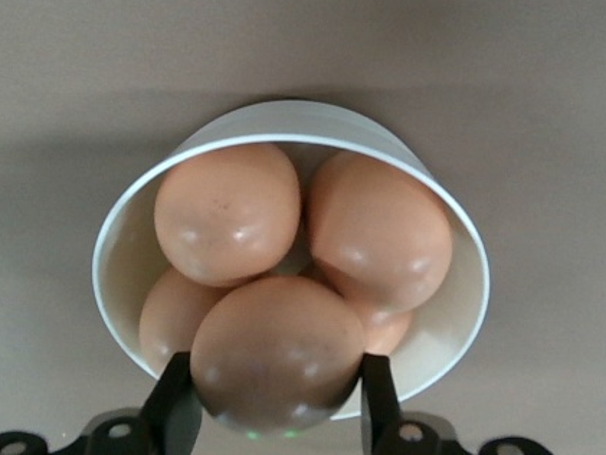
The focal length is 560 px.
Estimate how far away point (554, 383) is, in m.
0.259
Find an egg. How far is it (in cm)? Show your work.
Pixel: (228, 205)
Endpoints: (156, 231), (300, 203)
Size in pixels = √((300 - 156)² + (231 - 203)²) = 147 px
True size ≈ 4.0 cm
Depth = focal length × true size / size in pixels = 560 × 4.0 / 147 = 15.2 cm
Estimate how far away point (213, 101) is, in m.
0.181
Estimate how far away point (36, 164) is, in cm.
19.5
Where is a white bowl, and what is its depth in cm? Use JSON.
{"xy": [308, 128], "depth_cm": 14.6}
